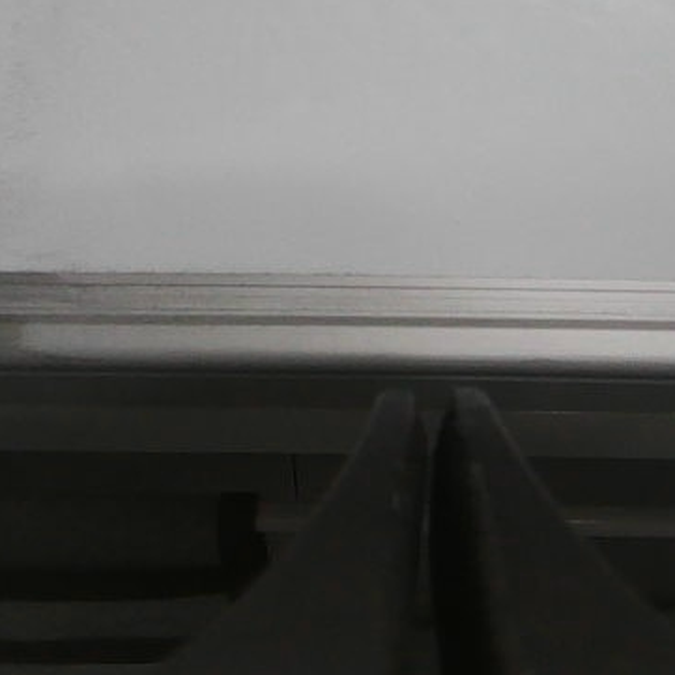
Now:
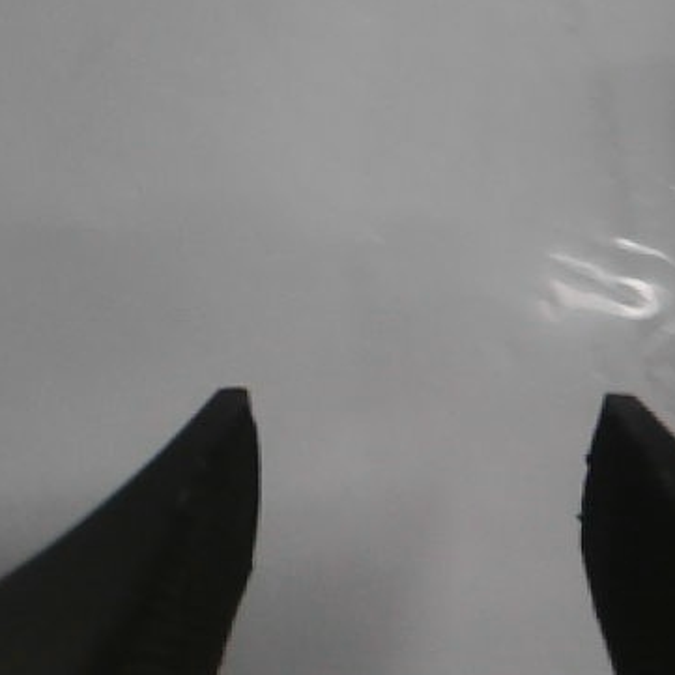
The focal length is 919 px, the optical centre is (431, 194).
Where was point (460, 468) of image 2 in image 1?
[663, 56]
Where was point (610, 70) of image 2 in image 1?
out of view
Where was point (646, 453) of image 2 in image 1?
on the gripper
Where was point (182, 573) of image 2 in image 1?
on the gripper
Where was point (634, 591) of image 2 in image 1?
on the gripper
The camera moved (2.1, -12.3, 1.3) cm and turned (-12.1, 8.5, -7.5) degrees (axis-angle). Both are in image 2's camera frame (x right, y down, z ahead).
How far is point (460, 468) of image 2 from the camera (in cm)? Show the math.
Match in image 1: (663, 56)
Lens distortion: small
Without the rotation = (663, 56) rotated by (12.1, -8.5, 7.5) degrees = (560, -121)
Disparity in y = -121 − 468 = -589 px
Pixels from centre = -121 − 194 = -315 px
Depth = (focal length × move down − pixels from centre × move ahead) ÷ disparity = (919 × (-12.3) − (-315) × 1.3) ÷ (-589) = (-11303.7 − (-409.5)) ÷ (-589) = -10894.2 ÷ (-589) = 18.5 cm
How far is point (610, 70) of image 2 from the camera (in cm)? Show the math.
Match in image 1: out of view, so can't triangulate
Depth by eye ≈ 18.3 cm
